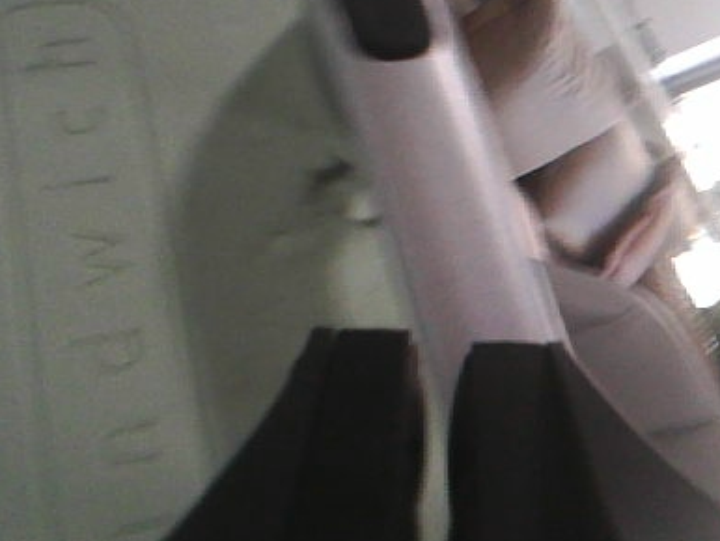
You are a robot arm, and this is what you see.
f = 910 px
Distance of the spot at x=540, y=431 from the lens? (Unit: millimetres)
97 mm.
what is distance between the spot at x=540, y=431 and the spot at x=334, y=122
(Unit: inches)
3.3 in.
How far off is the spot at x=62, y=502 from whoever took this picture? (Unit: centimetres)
13.0 cm.
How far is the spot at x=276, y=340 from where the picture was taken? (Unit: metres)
0.147 m.
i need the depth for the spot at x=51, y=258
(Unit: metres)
0.152 m.
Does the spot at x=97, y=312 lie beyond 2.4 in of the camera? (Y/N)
Y.
